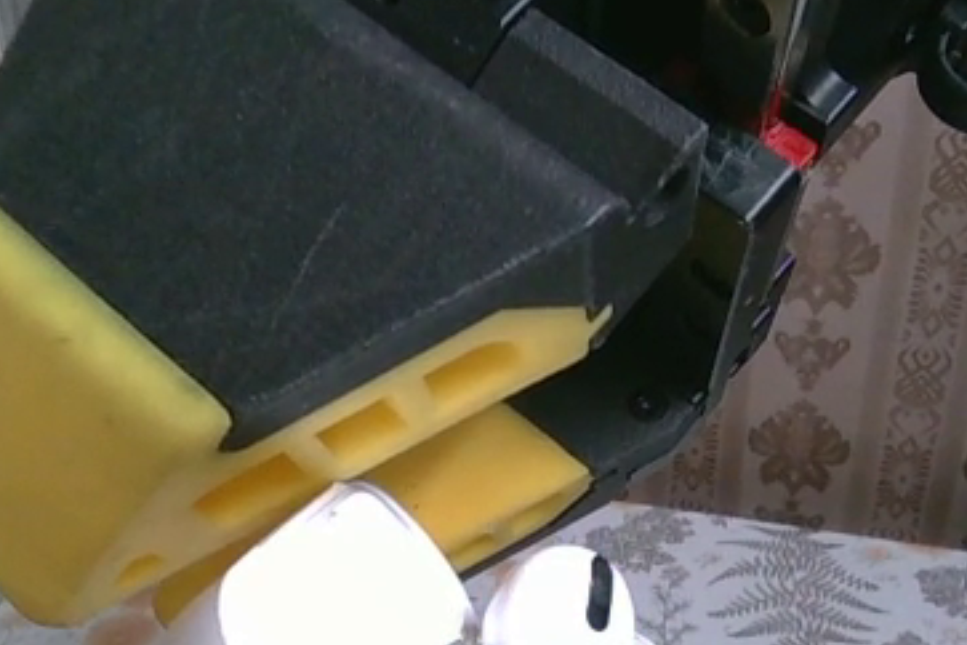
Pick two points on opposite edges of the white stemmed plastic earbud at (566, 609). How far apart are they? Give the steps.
Real size ≈ 1.2 cm
Edge pixels: (487, 613), (633, 607)
Size in the image = sqrt((633 - 487)^2 + (613 - 607)^2) = 146 px
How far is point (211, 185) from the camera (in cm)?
8.4
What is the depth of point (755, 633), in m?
0.57
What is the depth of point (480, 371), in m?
0.10
